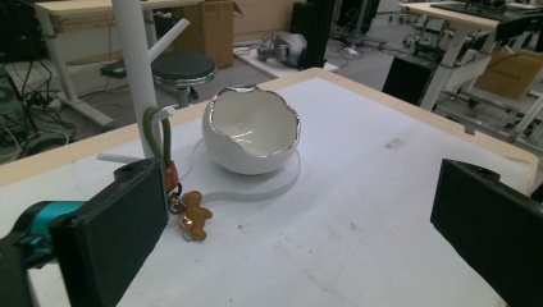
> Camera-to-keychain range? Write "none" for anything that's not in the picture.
322mm.
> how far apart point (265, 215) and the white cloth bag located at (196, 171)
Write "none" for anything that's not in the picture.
none
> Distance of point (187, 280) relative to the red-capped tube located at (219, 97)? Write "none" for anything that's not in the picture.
none
